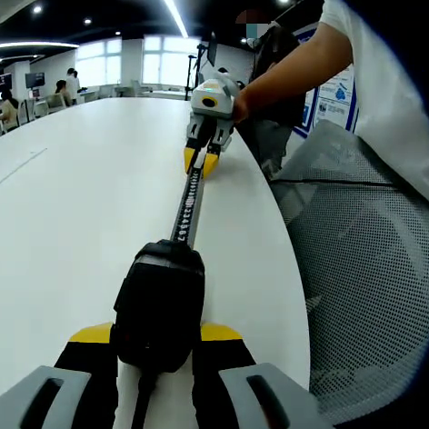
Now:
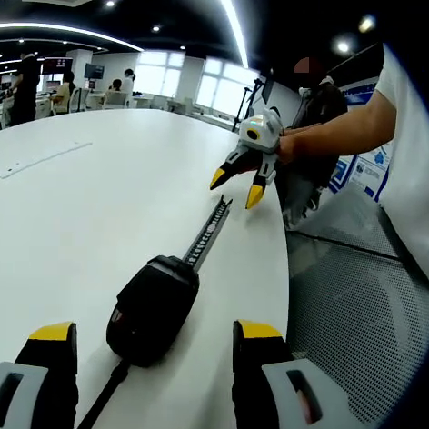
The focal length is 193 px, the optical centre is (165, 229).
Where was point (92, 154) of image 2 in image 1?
[50, 159]
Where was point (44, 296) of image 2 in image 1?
[41, 325]
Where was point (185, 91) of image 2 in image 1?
[130, 74]
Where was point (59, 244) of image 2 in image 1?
[40, 263]
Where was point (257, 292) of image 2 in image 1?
[259, 253]
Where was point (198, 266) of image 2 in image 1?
[192, 242]
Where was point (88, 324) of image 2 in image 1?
hidden
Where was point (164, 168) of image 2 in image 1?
[127, 152]
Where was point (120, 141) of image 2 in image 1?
[75, 138]
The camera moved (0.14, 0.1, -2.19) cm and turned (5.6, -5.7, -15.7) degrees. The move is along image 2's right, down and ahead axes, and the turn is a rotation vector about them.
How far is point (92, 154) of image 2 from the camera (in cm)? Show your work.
In image 1: (50, 159)
Lens distortion: too large to triangulate
Depth ≈ 45.1 cm
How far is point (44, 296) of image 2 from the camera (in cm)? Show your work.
In image 1: (41, 325)
Lens distortion: too large to triangulate
Depth ≈ 16.3 cm
